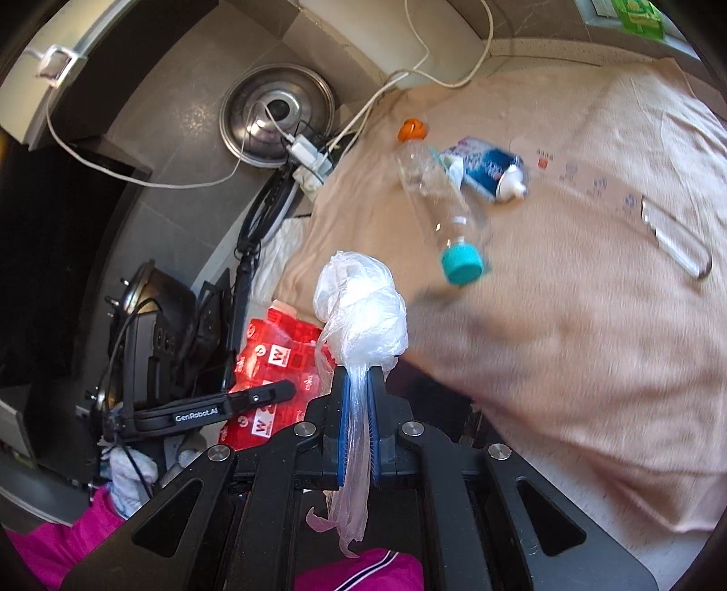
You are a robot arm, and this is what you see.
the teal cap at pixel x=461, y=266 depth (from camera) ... 181 millimetres.
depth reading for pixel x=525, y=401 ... 144 millimetres.
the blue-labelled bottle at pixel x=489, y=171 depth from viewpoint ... 223 millimetres.
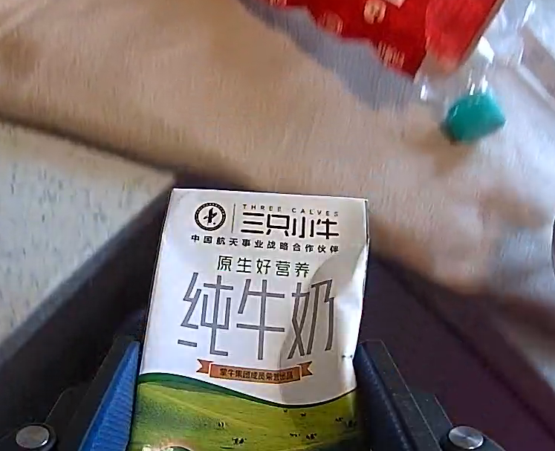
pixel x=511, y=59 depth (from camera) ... 315 millimetres.
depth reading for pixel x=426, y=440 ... 76 millimetres.
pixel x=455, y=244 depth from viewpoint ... 232 millimetres.
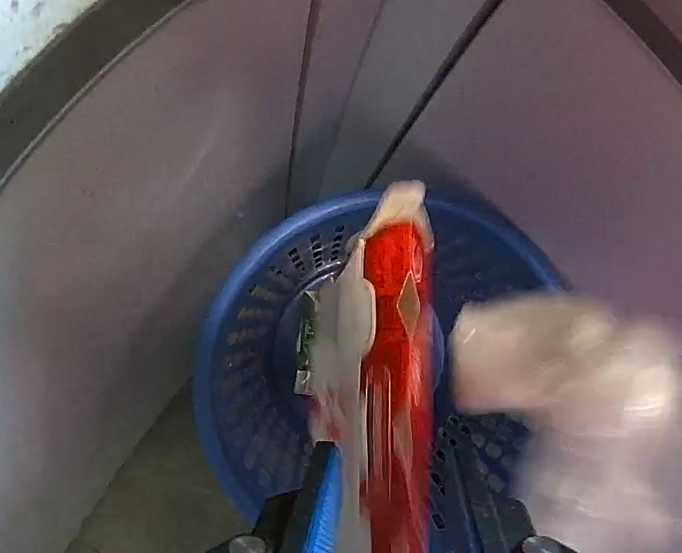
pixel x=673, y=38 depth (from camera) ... 113 millimetres.
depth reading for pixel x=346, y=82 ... 312 millimetres.
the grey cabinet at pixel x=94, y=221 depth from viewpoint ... 173 millimetres.
